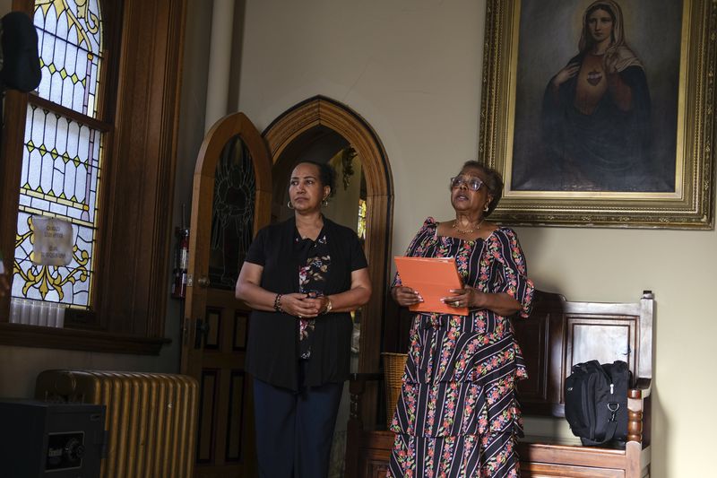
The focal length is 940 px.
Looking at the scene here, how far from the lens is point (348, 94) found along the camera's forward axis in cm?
575

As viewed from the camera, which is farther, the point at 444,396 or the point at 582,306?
the point at 582,306

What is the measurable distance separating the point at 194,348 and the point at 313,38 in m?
2.14

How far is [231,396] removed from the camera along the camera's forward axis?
5.38m

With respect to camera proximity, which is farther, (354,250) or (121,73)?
(121,73)

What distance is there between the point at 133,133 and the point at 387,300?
1734 mm

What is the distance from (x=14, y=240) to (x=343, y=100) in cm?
228

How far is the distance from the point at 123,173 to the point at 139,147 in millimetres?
178

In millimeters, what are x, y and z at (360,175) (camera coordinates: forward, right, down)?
(8445, 20, -571)

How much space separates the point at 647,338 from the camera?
4859 millimetres

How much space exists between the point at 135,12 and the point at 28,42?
2510 millimetres

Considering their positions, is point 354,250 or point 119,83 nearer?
point 354,250

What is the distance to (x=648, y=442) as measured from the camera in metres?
4.77

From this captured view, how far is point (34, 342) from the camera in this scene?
4.18 meters

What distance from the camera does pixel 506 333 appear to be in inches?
165

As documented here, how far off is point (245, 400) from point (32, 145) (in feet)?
6.23

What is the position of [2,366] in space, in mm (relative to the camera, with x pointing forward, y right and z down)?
(4027, -1525, 545)

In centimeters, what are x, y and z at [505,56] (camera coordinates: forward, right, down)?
(538, 84, -105)

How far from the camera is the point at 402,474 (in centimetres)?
418

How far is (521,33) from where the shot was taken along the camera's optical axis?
5.39m

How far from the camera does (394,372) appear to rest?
4.91m
